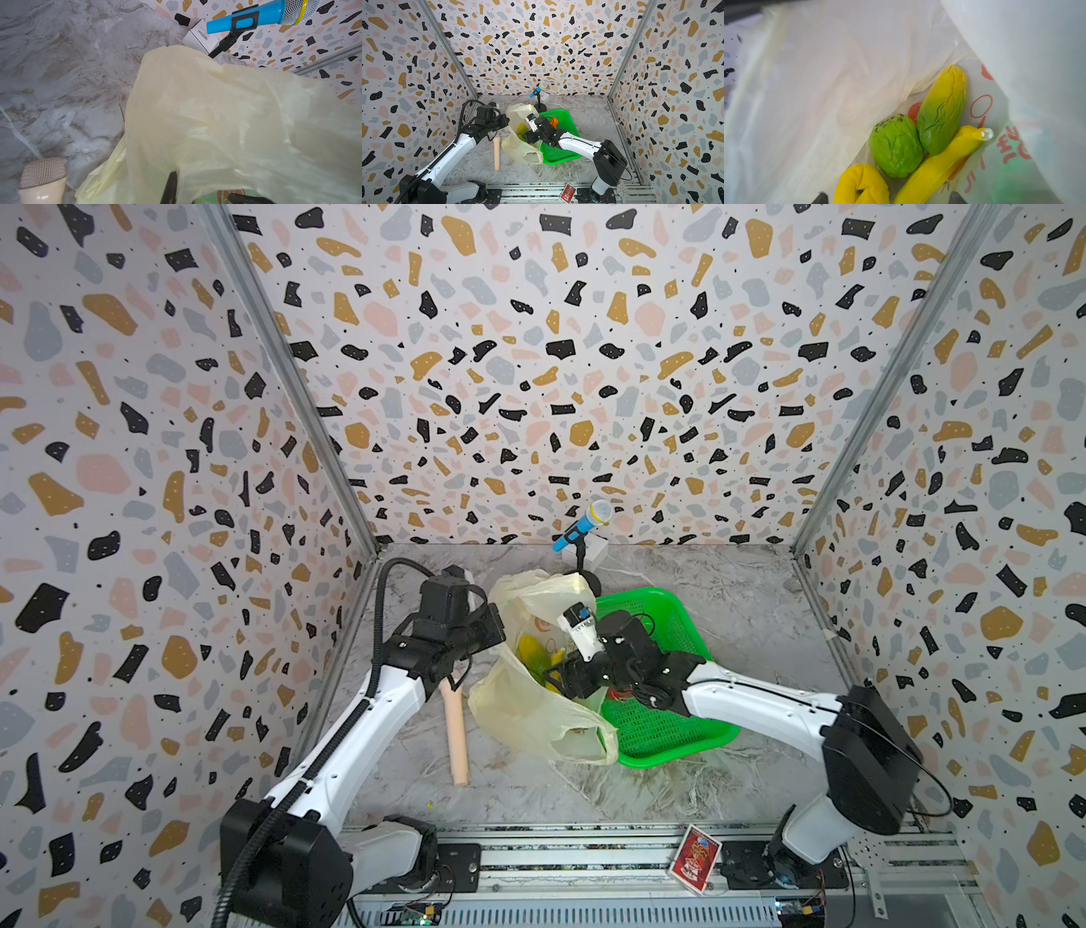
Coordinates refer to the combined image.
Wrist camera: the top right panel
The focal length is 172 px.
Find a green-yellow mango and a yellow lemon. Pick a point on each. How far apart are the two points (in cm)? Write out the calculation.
Green-yellow mango: pixel (941, 110), depth ≈ 19.7 cm
Yellow lemon: pixel (861, 198), depth ≈ 19.3 cm
Offset in the image plane ≈ 12.9 cm
Depth offset = 19.7 − 19.3 = 0.4 cm
Distance = √(offset in the image plane² + depth offset²) = √(12.9² + 0.4²) = 12.9 cm
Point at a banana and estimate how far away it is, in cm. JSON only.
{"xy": [933, 179], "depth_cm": 20.1}
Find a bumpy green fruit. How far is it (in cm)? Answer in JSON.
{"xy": [894, 148], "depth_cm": 20.0}
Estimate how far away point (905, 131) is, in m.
0.21
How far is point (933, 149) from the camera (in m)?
0.20
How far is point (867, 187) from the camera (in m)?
0.20
